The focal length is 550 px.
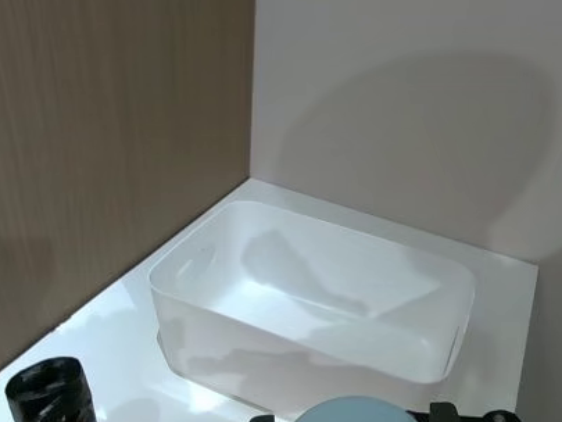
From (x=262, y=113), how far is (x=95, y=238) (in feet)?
1.17

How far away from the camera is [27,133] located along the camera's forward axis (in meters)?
0.53

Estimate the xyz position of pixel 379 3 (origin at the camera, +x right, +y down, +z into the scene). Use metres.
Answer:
(0.131, -0.271, 0.727)

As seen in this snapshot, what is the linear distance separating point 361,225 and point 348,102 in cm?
18.8

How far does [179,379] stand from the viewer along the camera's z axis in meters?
0.57

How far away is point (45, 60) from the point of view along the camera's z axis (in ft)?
1.71

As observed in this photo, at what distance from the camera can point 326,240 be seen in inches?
25.06

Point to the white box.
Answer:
[303, 338]

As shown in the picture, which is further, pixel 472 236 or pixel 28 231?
pixel 472 236

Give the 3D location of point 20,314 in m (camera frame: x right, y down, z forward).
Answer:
(-0.266, 0.107, 0.577)

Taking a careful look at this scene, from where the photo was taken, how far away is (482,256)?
0.79m

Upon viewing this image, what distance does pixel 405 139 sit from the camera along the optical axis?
0.79 m

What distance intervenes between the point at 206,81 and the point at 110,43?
0.618ft

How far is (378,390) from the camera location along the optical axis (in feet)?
1.46

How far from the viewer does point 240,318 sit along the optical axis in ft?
2.13

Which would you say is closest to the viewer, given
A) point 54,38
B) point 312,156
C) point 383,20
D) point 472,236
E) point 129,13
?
point 54,38

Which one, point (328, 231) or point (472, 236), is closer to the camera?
point (328, 231)

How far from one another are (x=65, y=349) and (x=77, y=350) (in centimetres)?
1.1
